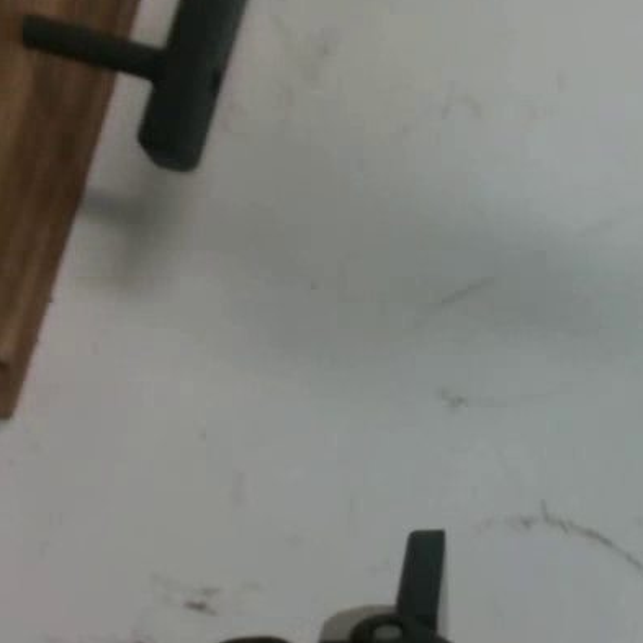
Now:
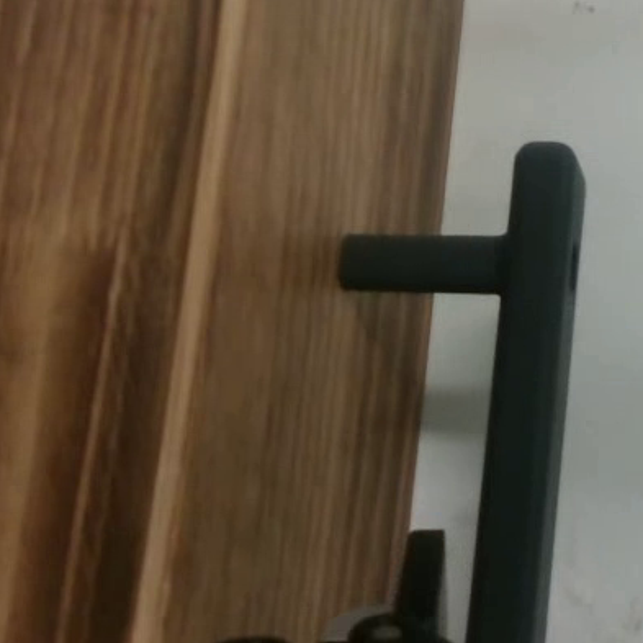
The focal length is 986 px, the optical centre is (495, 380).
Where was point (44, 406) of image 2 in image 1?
out of view
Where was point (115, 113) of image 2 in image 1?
out of view
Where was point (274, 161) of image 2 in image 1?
out of view
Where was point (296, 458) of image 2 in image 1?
out of view
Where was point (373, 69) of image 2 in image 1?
out of view
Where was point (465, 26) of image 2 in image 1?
out of view
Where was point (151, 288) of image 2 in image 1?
out of view
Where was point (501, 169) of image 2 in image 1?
out of view
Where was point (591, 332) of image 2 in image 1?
out of view
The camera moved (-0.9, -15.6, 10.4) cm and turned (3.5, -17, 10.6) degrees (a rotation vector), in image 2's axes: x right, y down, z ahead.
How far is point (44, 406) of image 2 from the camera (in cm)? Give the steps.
In image 1: out of view, so can't triangulate
Estimated depth ≈ 16.4 cm
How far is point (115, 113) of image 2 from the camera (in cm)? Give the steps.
In image 1: out of view, so can't triangulate
Estimated depth ≈ 17.3 cm
